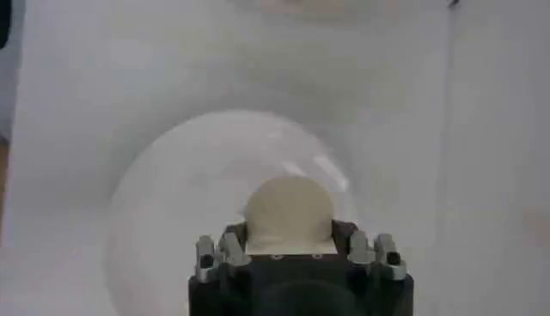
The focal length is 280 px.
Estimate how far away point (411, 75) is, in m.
0.445
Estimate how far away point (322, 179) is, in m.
0.377
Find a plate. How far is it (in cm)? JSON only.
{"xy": [164, 215], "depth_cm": 32.2}
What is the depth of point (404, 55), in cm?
44.1
